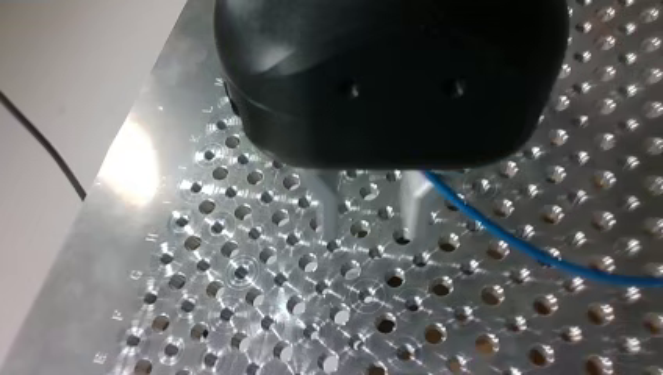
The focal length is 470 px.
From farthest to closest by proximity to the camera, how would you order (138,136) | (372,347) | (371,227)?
(138,136)
(371,227)
(372,347)

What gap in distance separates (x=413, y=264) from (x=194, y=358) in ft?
0.34

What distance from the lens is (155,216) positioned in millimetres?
245

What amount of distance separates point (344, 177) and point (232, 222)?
6.0 centimetres

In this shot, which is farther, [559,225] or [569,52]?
[569,52]

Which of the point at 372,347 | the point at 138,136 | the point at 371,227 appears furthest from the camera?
the point at 138,136

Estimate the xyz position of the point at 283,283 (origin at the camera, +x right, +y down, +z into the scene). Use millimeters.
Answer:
(-24, 37, 217)

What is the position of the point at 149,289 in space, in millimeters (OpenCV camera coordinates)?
(-89, 42, 227)

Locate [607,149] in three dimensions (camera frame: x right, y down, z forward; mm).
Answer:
(121, -24, 212)

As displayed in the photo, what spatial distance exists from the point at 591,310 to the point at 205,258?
0.557 feet

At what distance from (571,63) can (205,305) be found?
21.1 cm

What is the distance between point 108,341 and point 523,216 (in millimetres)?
195

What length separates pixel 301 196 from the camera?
235 millimetres

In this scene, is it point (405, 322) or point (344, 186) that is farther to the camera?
point (344, 186)

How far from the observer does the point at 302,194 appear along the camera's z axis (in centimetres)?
23.6

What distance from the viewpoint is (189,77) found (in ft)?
0.93

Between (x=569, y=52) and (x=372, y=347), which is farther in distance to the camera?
(x=569, y=52)

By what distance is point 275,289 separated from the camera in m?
0.22

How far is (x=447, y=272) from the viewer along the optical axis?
0.21 meters

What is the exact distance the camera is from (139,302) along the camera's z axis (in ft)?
0.74

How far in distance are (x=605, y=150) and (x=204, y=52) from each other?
22.7 centimetres

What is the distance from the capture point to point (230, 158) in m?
0.25

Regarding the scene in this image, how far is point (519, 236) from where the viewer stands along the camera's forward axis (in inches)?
8.10
